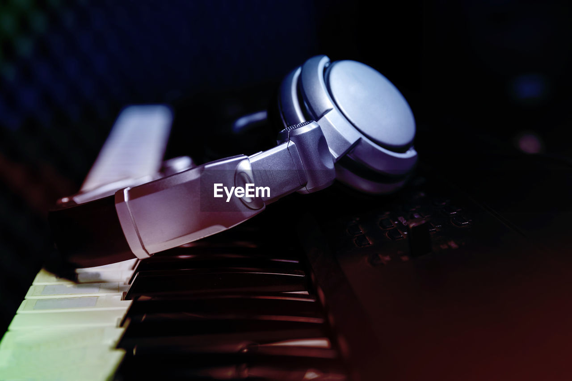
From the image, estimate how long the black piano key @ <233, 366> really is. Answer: Roughly 8.7 centimeters.
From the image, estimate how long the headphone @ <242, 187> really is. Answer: Roughly 17.3 centimeters.
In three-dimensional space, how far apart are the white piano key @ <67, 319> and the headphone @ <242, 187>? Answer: Roughly 10.0 centimeters.
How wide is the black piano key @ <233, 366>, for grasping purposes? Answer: Roughly 0.9 centimeters.
